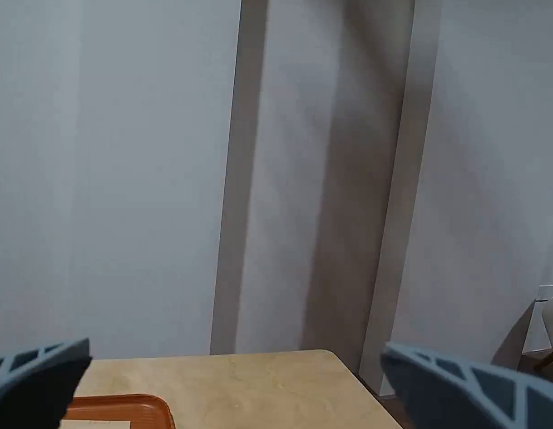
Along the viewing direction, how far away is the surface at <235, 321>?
~1.87 m
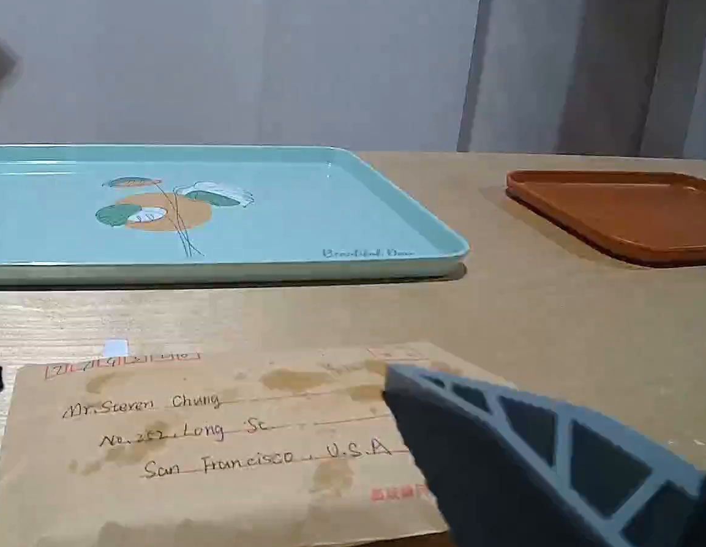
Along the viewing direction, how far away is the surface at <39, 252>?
~0.32 m
